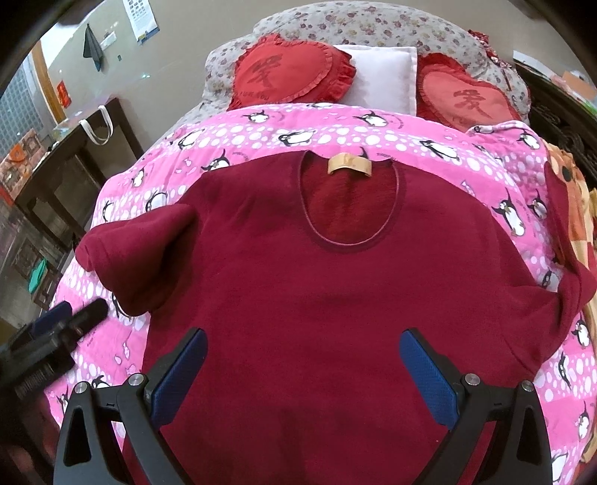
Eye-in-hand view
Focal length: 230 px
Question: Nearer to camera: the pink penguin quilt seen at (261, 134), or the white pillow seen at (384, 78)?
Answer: the pink penguin quilt

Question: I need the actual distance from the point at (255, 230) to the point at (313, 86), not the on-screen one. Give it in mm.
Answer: 490mm

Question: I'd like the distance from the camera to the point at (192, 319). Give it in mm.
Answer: 201mm

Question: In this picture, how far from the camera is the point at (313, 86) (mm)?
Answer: 458mm

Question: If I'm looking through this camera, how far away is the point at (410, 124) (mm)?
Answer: 266mm

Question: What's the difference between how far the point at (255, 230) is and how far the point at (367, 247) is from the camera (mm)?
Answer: 32mm

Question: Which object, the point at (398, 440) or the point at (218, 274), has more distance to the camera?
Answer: the point at (218, 274)

